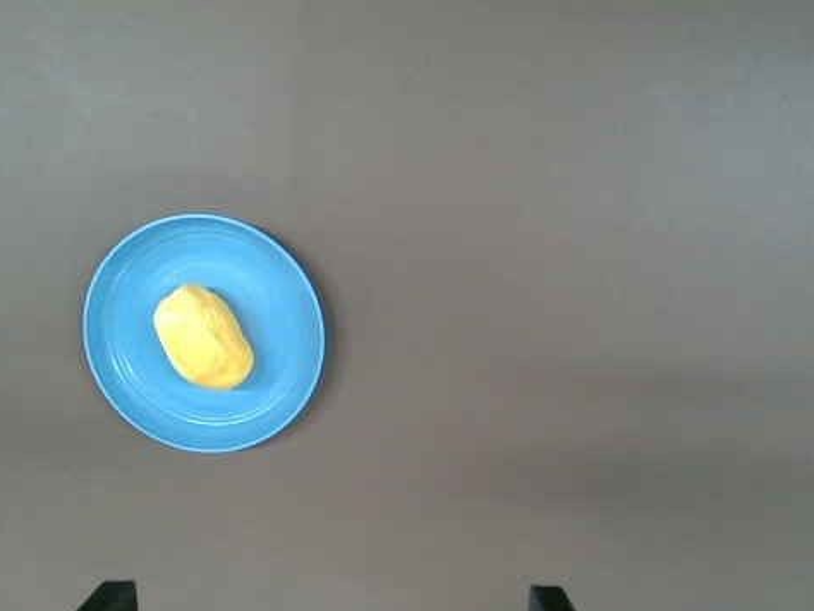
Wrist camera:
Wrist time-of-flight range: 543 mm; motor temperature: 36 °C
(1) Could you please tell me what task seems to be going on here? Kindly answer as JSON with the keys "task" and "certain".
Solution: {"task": "possibly picking up the yellow lump from the blue plate, or placing it there", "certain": false}
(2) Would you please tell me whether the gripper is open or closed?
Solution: The gripper appears to be open, as its two dark fingertips are far apart at the bottom edge.
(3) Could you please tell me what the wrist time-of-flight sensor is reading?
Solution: The wrist time-of-flight sensor is reading 543 mm.
(4) Given the gripper's current pointing direction, how far ahead of the fingertips is the potato at (203, 337) (cm)?
Solution: 35.8 cm
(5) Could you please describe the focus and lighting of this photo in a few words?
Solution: Slightly soft focus, fairly even lighting.
